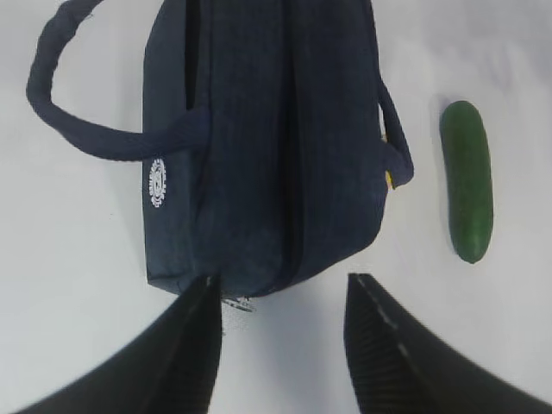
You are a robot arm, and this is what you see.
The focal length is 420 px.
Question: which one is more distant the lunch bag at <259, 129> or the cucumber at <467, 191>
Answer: the cucumber

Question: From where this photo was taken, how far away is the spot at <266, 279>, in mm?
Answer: roughly 219 mm

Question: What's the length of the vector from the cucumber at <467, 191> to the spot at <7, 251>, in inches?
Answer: roughly 16.1 in

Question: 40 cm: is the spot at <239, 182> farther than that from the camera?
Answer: no

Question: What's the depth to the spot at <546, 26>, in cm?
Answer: roughly 55.2 cm

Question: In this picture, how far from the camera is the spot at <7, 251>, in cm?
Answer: roughly 32.2 cm

